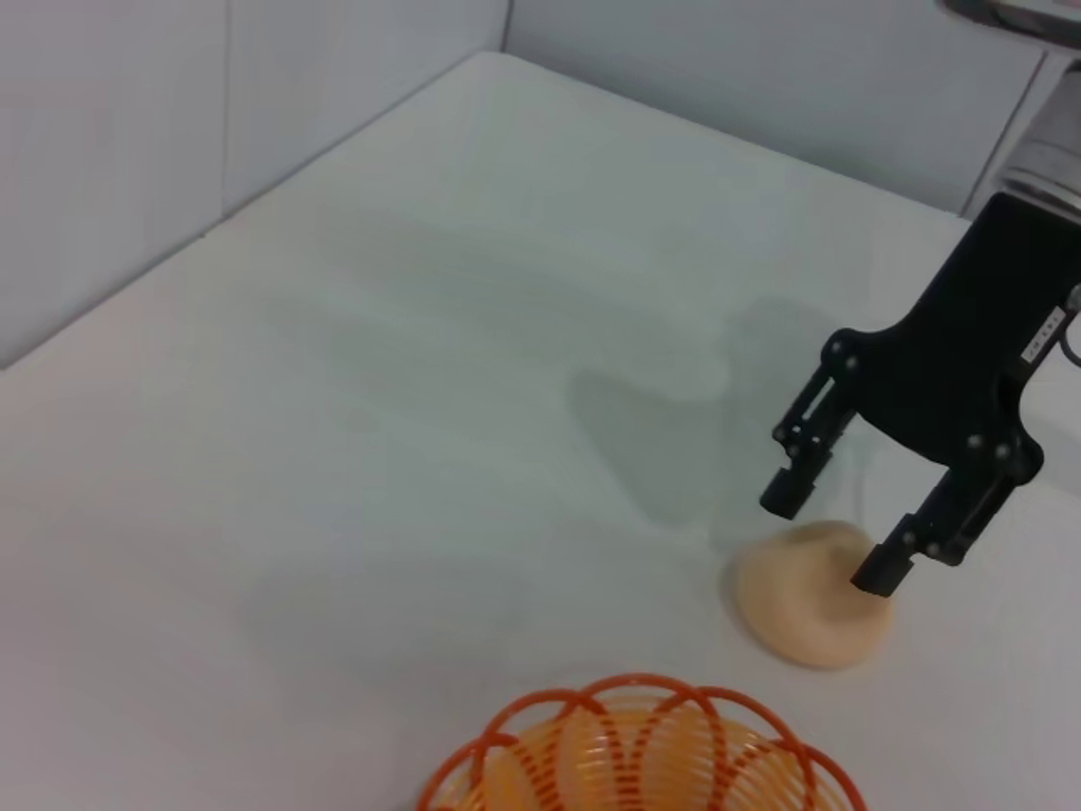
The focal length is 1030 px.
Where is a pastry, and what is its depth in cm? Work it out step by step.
Location: (811, 592)
Endpoints: (783, 533), (837, 669)
Span in the image = sqrt((837 - 783)^2 + (669 - 533)^2) = 146 px
Actual span: about 5.6 cm
Distance from the camera = focal length * actual span / span in the image = 1030 * 5.6 / 146 = 39.5 cm
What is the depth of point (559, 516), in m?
0.439
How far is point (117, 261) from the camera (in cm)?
47.7
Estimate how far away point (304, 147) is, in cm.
60.1
